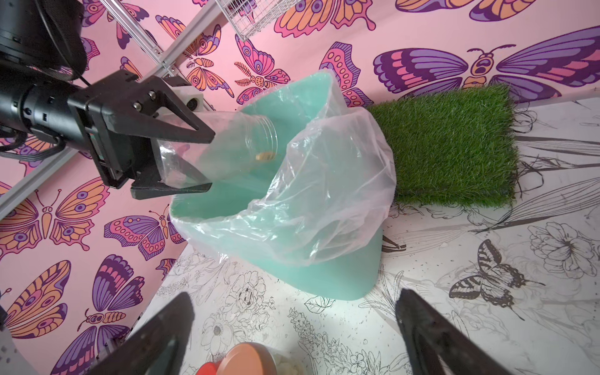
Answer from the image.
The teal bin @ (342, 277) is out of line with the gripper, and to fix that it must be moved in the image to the left.
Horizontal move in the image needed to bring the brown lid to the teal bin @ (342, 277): right.
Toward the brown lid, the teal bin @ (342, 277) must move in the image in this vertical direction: down.
